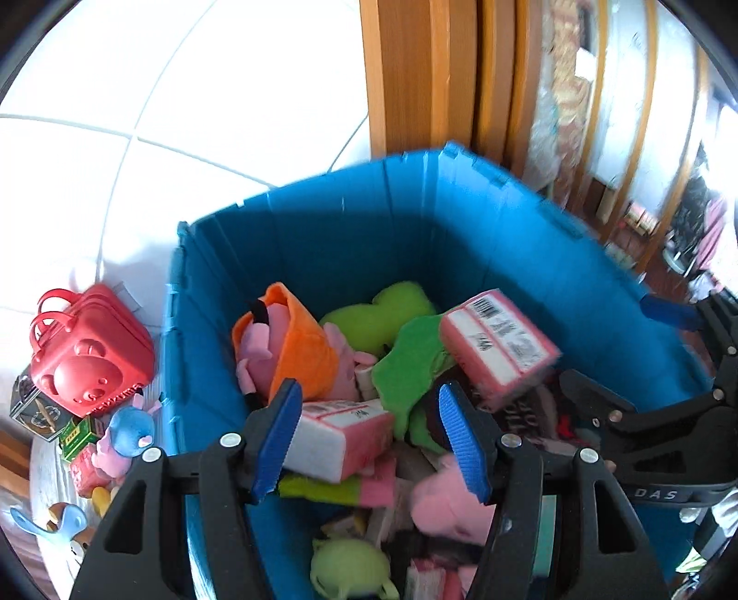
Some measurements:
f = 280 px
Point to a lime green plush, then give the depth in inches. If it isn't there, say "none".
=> x=382, y=314, 16 in
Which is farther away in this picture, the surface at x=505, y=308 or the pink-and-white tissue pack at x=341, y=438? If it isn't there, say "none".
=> surface at x=505, y=308
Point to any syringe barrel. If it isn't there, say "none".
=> none
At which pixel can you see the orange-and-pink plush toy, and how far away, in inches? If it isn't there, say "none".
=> x=295, y=341, 10 in
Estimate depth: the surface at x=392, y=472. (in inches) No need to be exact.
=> 9
